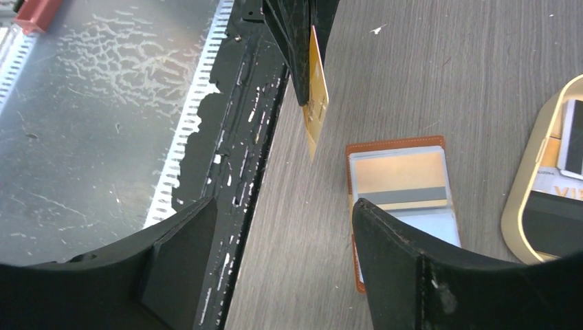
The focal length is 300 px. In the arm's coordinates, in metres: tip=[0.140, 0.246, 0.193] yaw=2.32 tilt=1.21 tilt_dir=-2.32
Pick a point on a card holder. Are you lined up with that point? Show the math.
Card holder: at (395, 168)
Spot straight below the gripper: (315, 238)
Gap right in the picture ≈ 0.085 m
Gap up in the picture ≈ 0.067 m
Picture right, in the arm's axes = (cos(yaw), sin(yaw)) = (cos(2.32), sin(2.32)) = (-0.681, 0.732)
Picture up, in the arm's axes = (-sin(yaw), cos(yaw)) = (-0.732, -0.681)
Move = gap right × picture right + gap up × picture up = 0.085 × (-0.681, 0.732) + 0.067 × (-0.732, -0.681) = (-0.107, 0.017) m
Target = tip + move = (0.140, 0.246) + (-0.107, 0.017) = (0.033, 0.263) m
Distance to move = √((-0.107)² + 0.017²) = 0.108 m
Lined up (within 0.02 m)? 0.108 ≥ 0.02, so no
